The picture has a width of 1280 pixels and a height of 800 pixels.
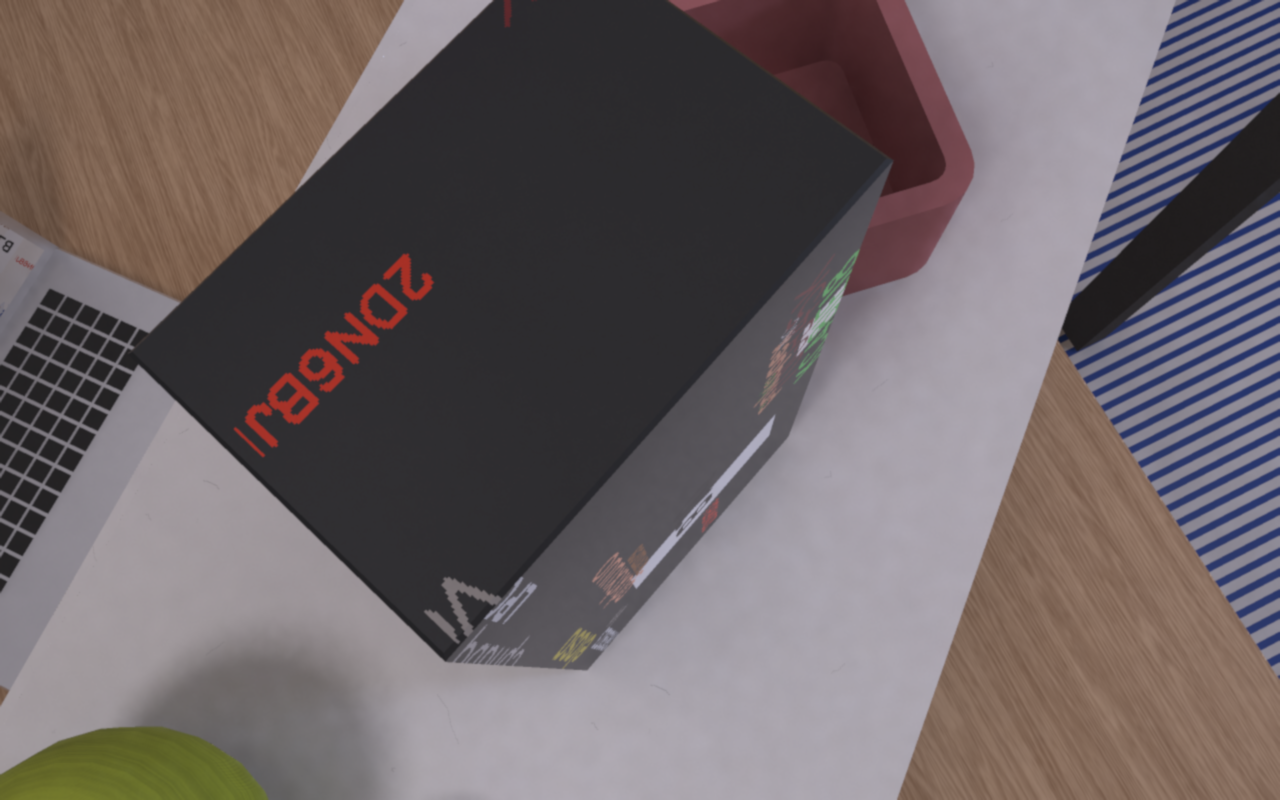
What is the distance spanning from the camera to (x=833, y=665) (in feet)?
0.95

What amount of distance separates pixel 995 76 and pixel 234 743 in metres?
0.33

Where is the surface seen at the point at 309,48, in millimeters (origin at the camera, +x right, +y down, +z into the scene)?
(-312, -332, 930)

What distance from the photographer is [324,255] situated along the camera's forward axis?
0.14m

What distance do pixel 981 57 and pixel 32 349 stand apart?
821mm

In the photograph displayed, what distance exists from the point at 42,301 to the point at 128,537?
2.186 ft

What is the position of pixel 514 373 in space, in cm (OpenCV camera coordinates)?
(-1.8, -0.4, 13.7)

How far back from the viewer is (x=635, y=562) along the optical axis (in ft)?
0.70

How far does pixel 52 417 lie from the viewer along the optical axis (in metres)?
0.83

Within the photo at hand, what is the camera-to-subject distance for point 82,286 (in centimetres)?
86.2

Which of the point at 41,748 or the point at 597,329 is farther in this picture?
the point at 41,748

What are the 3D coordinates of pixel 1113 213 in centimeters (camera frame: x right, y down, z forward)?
(85.7, -33.7, 178.2)

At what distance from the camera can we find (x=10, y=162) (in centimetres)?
91.4

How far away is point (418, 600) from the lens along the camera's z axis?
5.10 inches

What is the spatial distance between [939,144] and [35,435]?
2.666ft

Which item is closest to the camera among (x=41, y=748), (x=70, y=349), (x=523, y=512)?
(x=523, y=512)

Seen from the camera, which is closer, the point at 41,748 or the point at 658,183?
the point at 658,183

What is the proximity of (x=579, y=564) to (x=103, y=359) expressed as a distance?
81.9cm

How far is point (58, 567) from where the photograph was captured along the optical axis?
79.5 centimetres

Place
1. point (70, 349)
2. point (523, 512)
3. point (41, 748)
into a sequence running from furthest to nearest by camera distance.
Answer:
point (70, 349) → point (41, 748) → point (523, 512)

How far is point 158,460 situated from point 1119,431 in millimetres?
1667

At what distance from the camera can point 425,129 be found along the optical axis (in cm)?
14.9
